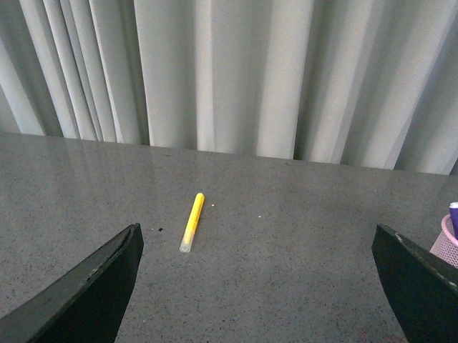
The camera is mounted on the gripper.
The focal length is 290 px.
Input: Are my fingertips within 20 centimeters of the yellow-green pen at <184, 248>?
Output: Nope
